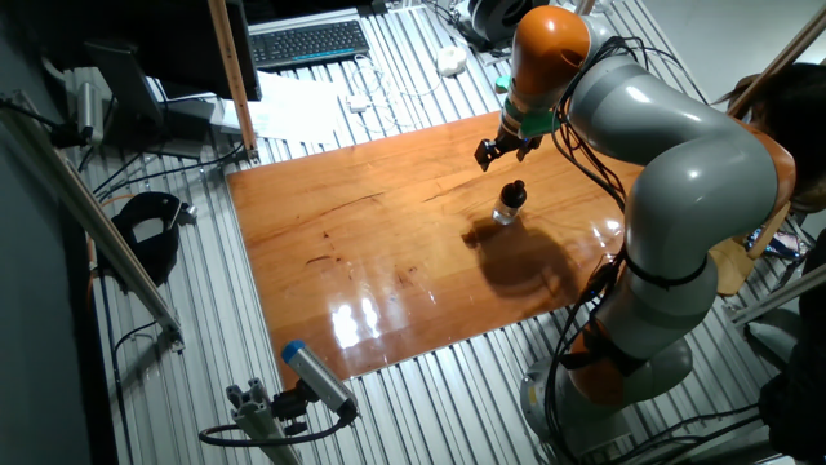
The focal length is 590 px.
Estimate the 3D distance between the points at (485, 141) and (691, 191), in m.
0.585
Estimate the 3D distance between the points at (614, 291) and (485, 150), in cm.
44.1
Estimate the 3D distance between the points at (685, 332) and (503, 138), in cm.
53.4
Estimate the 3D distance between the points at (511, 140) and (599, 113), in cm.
36.5
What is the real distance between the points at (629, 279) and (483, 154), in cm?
47.8
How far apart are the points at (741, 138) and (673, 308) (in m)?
0.246
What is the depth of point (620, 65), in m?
0.857
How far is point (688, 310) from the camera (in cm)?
82.4
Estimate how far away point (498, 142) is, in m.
1.233
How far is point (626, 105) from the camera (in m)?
0.820
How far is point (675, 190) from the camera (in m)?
0.698
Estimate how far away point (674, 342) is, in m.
0.877
